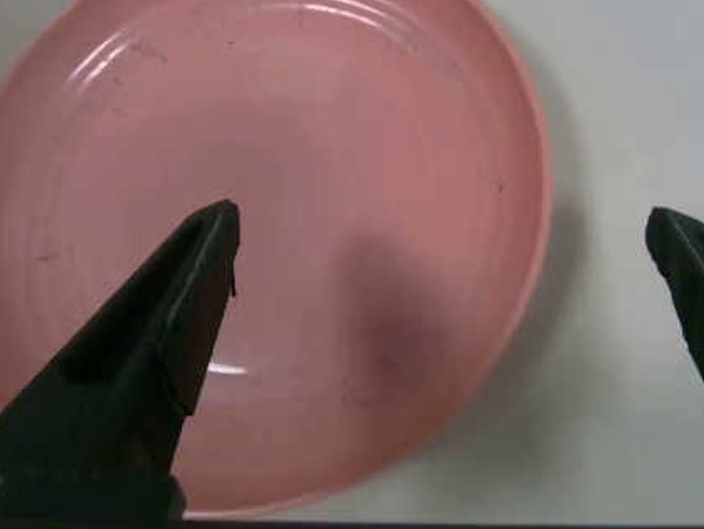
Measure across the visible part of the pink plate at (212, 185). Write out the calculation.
Real span ~ 18.6 cm
Endpoints: (9, 77), (507, 341)
Span in the image = sqrt((507 - 9)**2 + (341 - 77)**2) = 564 px
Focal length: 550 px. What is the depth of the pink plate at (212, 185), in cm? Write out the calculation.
Depth = focal length * real span / span in the image = 550 * 18.6 / 564 = 18.1 cm
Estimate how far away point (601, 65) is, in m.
0.201
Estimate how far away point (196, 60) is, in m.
0.208
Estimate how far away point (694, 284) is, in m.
0.105
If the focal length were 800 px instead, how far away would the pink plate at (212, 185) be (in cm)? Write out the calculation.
Depth = focal length * real span / span in the image = 800 * 18.6 / 564 = 26.4 cm
